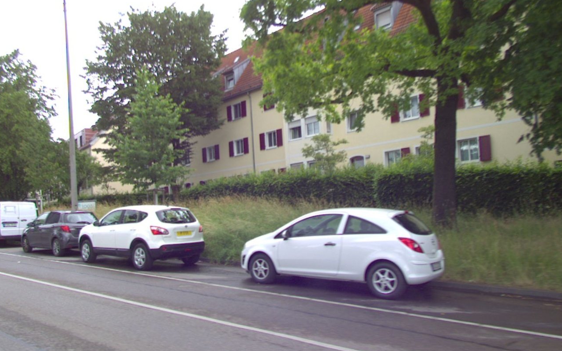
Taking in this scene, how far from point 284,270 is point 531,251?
4.83 metres

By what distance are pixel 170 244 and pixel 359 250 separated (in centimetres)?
491

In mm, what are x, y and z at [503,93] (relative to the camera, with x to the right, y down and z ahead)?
(5648, -2019, 12008)

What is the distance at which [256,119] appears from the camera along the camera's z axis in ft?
113

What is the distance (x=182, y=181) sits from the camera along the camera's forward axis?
19939 mm

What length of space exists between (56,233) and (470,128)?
67.2 ft

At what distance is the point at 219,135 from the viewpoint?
1480 inches

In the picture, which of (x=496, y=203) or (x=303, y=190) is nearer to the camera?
(x=496, y=203)

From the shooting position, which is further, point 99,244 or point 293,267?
point 99,244

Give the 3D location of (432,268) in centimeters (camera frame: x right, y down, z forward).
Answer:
(239, 145, 720)

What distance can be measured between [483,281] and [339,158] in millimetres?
16459

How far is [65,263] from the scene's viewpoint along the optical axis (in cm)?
1263

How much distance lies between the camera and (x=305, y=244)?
8044 millimetres

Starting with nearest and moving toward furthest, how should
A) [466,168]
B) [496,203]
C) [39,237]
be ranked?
[39,237], [496,203], [466,168]

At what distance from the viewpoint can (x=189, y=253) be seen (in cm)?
1073

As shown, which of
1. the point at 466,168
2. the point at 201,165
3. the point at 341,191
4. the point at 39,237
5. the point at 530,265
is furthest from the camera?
the point at 201,165

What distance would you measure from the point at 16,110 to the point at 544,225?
103ft

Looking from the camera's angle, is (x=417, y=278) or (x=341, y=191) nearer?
(x=417, y=278)

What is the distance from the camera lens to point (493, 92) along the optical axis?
464 inches

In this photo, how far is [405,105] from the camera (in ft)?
37.3

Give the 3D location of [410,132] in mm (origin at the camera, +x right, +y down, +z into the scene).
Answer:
(7357, -2346, 26296)

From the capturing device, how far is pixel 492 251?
376 inches

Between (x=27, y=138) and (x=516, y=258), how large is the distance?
2877 centimetres
